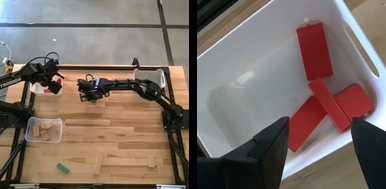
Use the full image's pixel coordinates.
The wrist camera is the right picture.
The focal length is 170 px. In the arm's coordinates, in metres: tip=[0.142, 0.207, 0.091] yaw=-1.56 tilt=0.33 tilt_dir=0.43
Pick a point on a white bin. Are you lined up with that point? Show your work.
White bin: at (385, 100)
Spot straight below the gripper: (326, 110)
Gap right in the picture ≈ 0.056 m
Gap up in the picture ≈ 0.012 m
Picture right, in the arm's axes = (cos(yaw), sin(yaw)) = (cos(-1.56), sin(-1.56)) = (0.011, -1.000)
Picture up, in the arm's axes = (-sin(yaw), cos(yaw)) = (1.000, 0.011)
Move = gap right * picture right + gap up * picture up = 0.056 * (0.011, -1.000) + 0.012 * (1.000, 0.011) = (0.013, -0.056) m
Goal = tip + move = (0.142, 0.207) + (0.013, -0.056) = (0.155, 0.151) m
Distance to move = sqrt(0.013^2 + (-0.056)^2) = 0.057 m
Lined up (within 0.02 m)? 0.057 >= 0.02, so no
